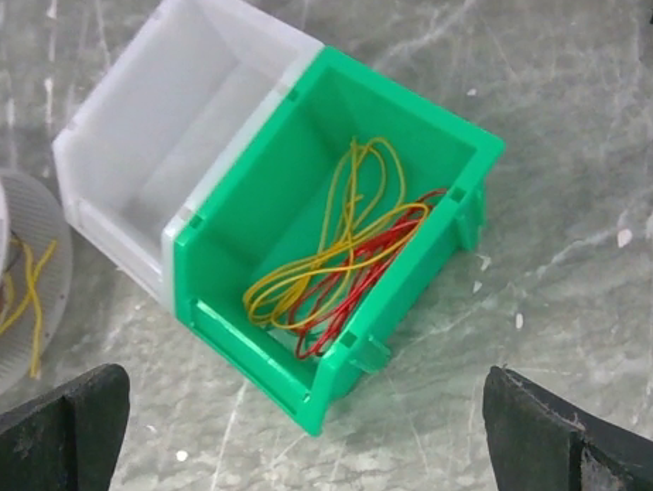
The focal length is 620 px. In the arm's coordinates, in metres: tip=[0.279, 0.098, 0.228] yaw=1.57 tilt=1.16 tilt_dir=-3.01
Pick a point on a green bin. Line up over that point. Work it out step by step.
Green bin: at (248, 331)
Going straight down, the gripper lands at: (433, 438)
Offset right in the picture ≈ -0.101 m
Offset up in the picture ≈ 0.061 m
Picture right, in the arm's axes = (cos(yaw), sin(yaw)) = (cos(1.57), sin(1.57)) = (0.001, 1.000)
Picture up, in the arm's axes = (-sin(yaw), cos(yaw)) = (-1.000, 0.001)
Move = offset right × picture right + offset up × picture up = -0.101 × (0.001, 1.000) + 0.061 × (-1.000, 0.001) = (-0.061, -0.101) m
New position = tip + move = (0.279, 0.098) + (-0.061, -0.101) = (0.218, -0.003) m
Length of the move = √((-0.061)² + (-0.101)²) = 0.118 m
Already lined up (within 0.02 m)? 0.118 ≥ 0.02, so no
